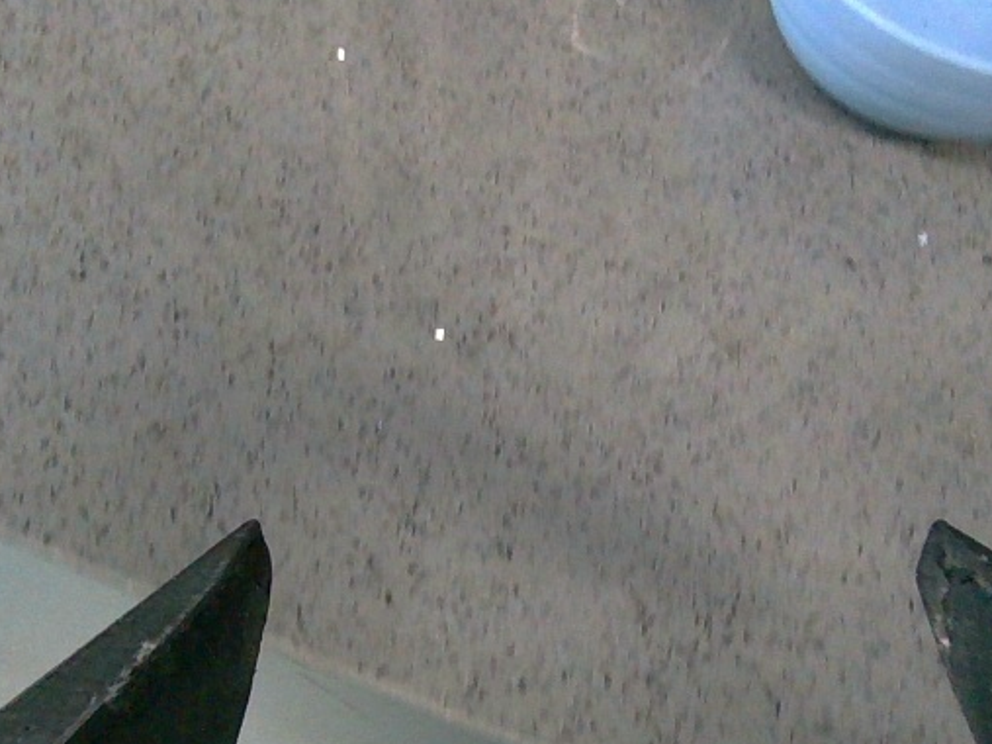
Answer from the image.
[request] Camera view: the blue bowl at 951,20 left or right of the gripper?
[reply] Right, no doubt.
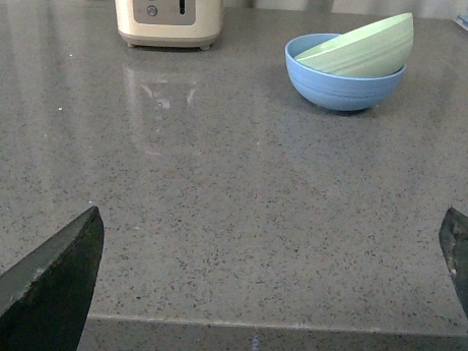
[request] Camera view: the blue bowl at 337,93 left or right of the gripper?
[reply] Right, no doubt.
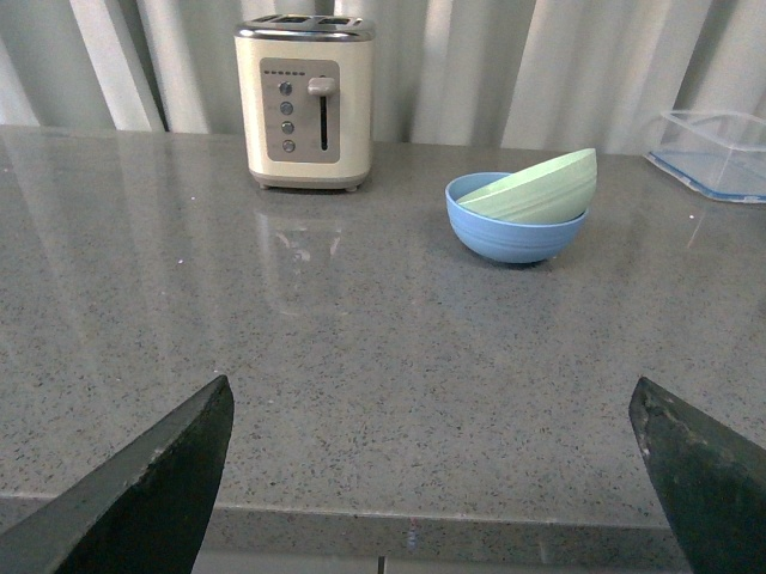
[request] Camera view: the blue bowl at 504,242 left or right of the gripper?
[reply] Right, no doubt.
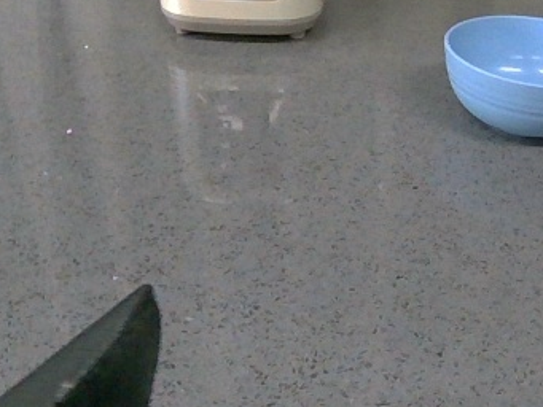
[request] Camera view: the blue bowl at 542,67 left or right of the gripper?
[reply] Right, no doubt.
